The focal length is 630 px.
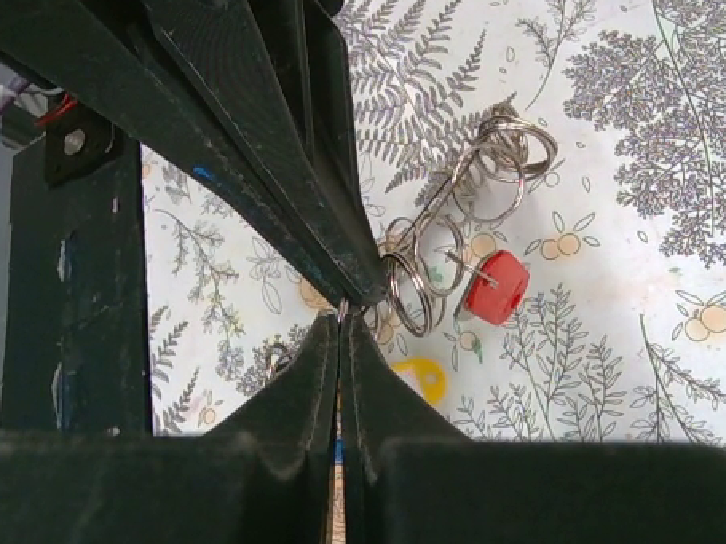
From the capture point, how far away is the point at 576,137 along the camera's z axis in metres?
0.277

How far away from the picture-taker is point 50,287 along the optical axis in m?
0.410

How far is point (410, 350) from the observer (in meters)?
0.282

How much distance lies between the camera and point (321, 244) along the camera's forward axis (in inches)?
5.64

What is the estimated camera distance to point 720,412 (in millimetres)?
222

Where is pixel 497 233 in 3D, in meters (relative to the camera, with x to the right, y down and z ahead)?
(0.059, -0.017, 0.280)

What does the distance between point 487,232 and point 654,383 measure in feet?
0.303

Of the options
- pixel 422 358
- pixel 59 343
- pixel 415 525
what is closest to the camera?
pixel 415 525

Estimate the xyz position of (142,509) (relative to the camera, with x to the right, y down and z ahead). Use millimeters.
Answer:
(-11, 12, 31)

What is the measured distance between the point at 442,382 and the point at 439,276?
0.048m

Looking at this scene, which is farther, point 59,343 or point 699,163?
point 59,343

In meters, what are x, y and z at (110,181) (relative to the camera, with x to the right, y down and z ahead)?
(-0.172, -0.062, 0.420)

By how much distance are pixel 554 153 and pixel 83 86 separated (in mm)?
206

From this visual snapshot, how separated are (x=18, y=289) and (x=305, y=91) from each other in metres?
0.362

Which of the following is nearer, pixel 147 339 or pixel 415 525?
pixel 415 525

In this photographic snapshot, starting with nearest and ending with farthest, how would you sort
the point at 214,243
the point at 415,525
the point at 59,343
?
the point at 415,525 → the point at 214,243 → the point at 59,343

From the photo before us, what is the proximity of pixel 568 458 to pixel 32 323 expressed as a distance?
439 millimetres

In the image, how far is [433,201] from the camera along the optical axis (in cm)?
29.2

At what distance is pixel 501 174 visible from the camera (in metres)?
0.288

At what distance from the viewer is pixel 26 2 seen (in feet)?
0.346

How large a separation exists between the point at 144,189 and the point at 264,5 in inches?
10.57

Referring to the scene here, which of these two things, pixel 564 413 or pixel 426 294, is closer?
pixel 564 413

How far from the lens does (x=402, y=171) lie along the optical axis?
0.312 m
